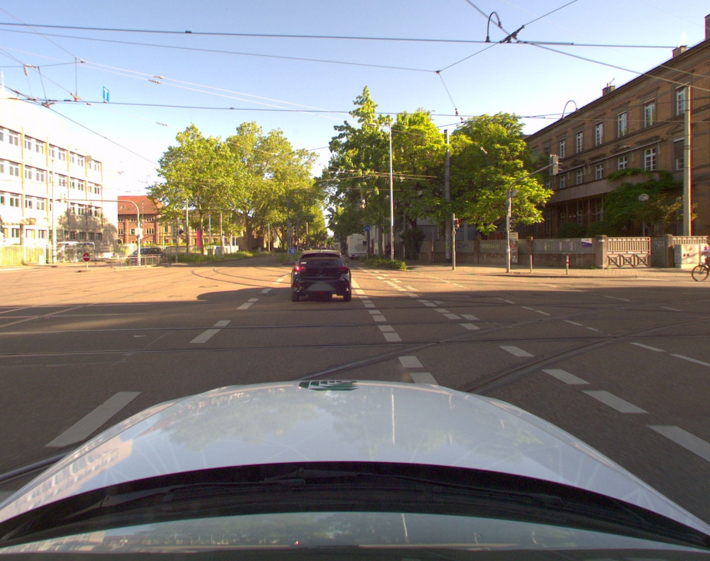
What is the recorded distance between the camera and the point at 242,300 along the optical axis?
402 inches

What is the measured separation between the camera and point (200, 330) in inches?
261

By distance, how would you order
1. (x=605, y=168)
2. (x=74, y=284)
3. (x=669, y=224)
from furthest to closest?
(x=605, y=168)
(x=669, y=224)
(x=74, y=284)

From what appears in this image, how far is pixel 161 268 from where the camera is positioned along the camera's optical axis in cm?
2645

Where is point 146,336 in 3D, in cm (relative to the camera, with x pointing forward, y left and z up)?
(617, 377, -99)

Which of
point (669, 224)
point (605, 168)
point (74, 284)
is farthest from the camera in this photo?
point (605, 168)

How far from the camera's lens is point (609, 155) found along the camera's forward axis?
35315mm

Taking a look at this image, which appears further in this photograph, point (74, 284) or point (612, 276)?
point (612, 276)

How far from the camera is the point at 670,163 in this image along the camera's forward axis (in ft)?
97.3

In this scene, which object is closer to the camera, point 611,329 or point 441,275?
point 611,329

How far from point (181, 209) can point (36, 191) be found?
33.3 m

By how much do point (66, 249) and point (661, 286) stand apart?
2322 inches

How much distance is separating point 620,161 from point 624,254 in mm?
17817

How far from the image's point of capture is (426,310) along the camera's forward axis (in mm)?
8452

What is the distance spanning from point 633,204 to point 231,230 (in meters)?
46.0

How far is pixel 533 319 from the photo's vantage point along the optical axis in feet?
25.4

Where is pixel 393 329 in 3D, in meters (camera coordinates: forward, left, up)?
(6.76, -0.66, -0.87)

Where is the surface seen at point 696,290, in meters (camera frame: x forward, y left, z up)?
(12.06, -10.39, -0.23)

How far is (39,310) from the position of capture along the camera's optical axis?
895 cm

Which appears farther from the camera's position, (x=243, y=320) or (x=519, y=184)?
(x=519, y=184)

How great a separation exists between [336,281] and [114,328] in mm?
5008

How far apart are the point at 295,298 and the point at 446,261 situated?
20.3 metres

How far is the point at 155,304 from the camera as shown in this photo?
9.69m
